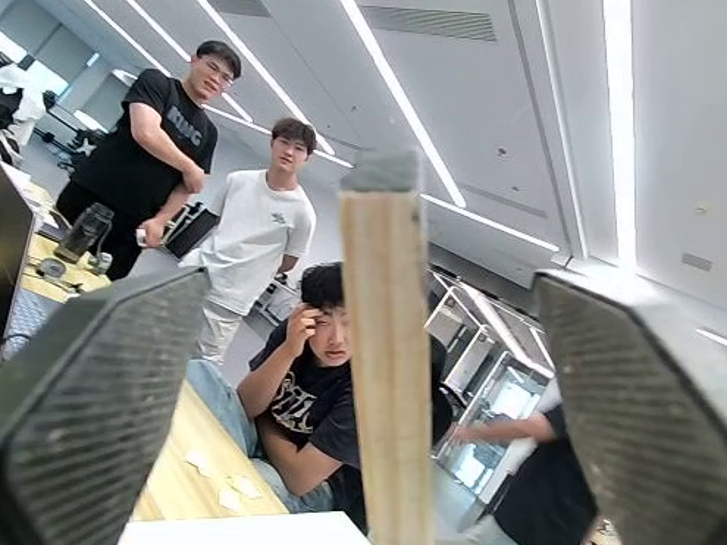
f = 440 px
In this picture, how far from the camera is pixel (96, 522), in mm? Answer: It's about 72 millimetres away.
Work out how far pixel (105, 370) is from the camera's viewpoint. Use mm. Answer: Depth: 68 millimetres.
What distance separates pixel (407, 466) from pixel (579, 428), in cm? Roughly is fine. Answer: Roughly 3 centimetres in a straight line.
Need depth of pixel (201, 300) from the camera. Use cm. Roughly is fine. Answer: Pixel (201, 300) sits about 9 centimetres away.
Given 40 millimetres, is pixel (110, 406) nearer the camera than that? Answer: No
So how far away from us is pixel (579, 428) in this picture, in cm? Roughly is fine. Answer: Its depth is about 8 centimetres.
